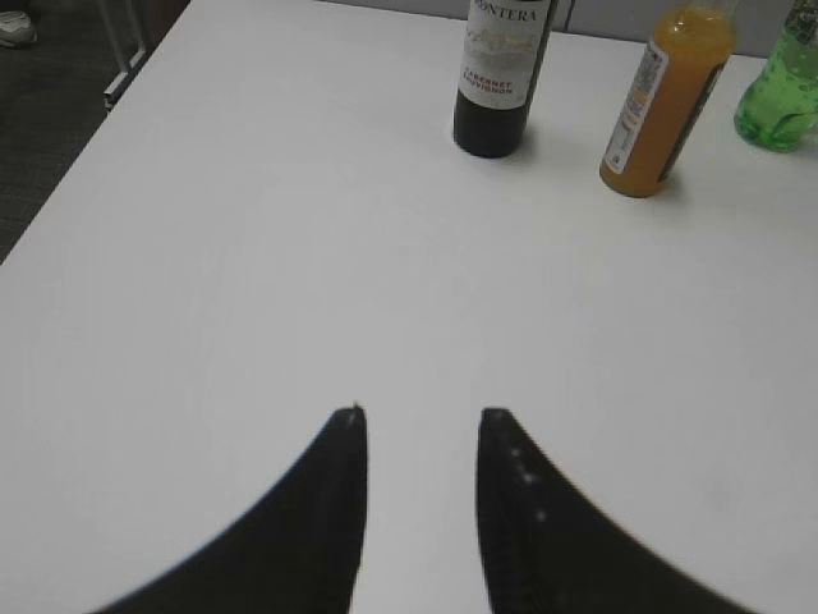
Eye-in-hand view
Prompt: Check whether the juice bottle at x=665, y=102 lies right of the TCP.
Response: Yes

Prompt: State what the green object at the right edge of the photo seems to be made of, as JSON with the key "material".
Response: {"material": "clear green plastic"}

Prompt: in my own camera frame should I move up or down so I'm pointing straight at the juice bottle at x=665, y=102
Response: up

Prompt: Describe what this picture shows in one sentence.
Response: A gripper with two dark fingers points toward a mostly empty white table, with three bottles standing near its far edge.

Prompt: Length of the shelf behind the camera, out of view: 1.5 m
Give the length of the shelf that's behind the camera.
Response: 1.5 m

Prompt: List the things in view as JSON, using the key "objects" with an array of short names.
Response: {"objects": ["white table", "wine bottle", "bottle of orange liquid", "green bottle", "dark gripper fingers"]}

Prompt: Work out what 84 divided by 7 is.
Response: 84 divided by 7 is 12.

